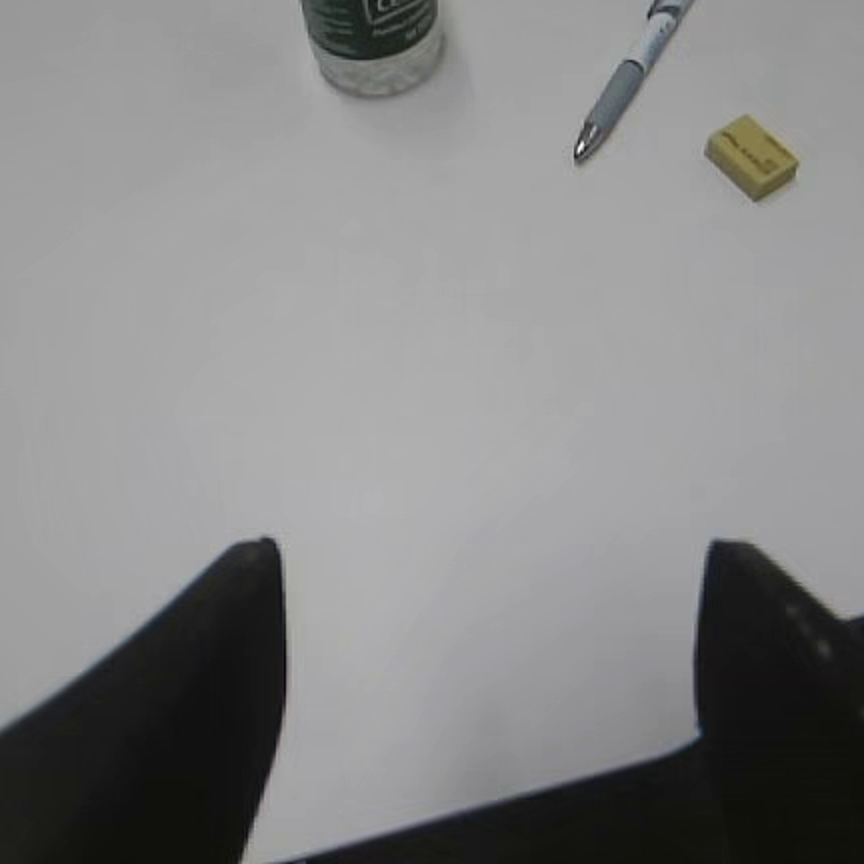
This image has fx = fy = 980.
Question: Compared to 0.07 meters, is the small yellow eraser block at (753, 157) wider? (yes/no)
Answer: No.

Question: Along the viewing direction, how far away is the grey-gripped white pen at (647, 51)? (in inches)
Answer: 17.0 inches.

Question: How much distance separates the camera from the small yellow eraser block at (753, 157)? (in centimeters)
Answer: 40.0 centimeters.

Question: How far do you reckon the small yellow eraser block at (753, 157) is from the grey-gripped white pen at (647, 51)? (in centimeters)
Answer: 7.2 centimeters.

